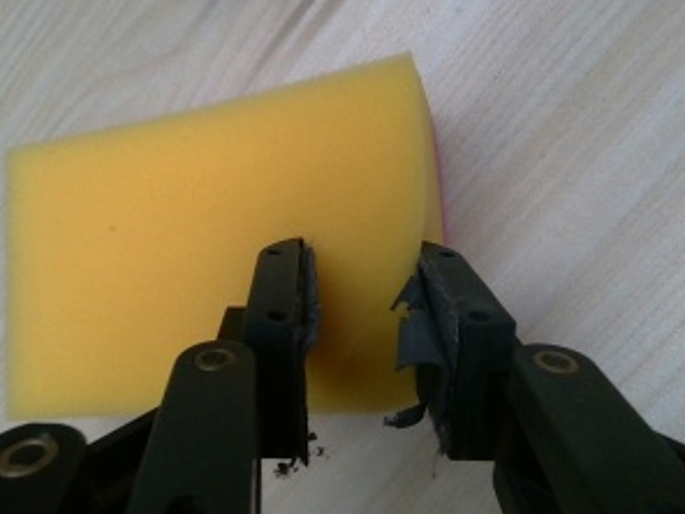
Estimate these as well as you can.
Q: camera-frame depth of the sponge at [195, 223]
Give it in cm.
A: 11.1 centimetres.
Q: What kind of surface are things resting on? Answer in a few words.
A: A pale wood-grain surface
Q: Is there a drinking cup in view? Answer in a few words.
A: No, there's no cup.
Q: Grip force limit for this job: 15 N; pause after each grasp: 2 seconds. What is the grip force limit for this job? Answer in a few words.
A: 15 N
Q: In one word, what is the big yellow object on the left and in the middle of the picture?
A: Sponge
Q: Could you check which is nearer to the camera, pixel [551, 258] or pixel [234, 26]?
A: Pixel [551, 258].
